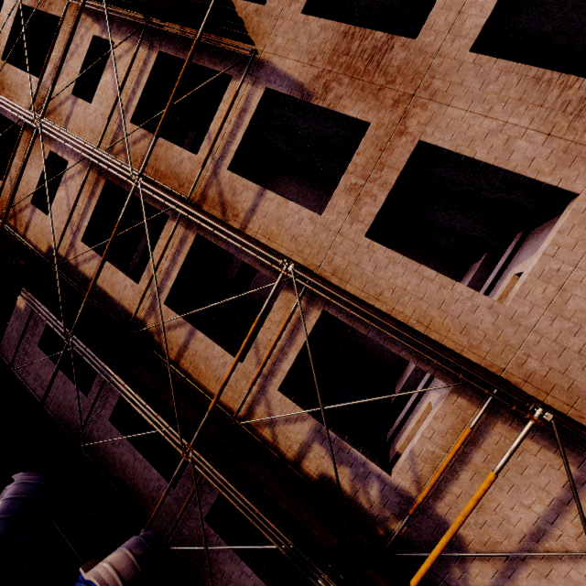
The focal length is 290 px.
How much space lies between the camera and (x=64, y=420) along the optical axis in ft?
30.8

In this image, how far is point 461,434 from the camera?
18.1 ft

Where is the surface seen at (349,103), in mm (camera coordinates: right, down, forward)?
(1248, -4210, 6492)

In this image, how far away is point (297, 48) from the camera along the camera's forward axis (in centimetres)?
698

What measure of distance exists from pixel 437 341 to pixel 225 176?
6.26 metres

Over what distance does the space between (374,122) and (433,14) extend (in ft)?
7.55

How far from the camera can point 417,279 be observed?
19.2 feet

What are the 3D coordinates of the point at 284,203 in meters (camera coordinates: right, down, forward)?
(-0.21, -2.12, 6.96)

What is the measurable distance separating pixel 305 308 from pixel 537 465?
5.03 metres

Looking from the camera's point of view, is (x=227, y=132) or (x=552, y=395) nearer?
(x=552, y=395)

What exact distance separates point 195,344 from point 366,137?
21.1 ft

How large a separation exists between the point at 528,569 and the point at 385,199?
7170 mm

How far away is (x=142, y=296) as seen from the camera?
318 inches

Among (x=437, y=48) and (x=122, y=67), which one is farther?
(x=122, y=67)

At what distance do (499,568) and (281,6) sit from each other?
12704mm

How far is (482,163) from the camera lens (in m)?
5.61

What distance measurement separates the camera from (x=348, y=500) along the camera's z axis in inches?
244

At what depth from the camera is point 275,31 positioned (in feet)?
23.7

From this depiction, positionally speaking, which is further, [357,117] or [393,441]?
[393,441]

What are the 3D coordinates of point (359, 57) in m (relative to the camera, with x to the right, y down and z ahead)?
(1.46, -5.19, 6.45)

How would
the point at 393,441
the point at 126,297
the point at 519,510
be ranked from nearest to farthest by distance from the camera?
the point at 519,510, the point at 126,297, the point at 393,441

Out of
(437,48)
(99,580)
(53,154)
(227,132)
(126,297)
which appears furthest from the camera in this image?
(53,154)

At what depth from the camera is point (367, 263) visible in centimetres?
623
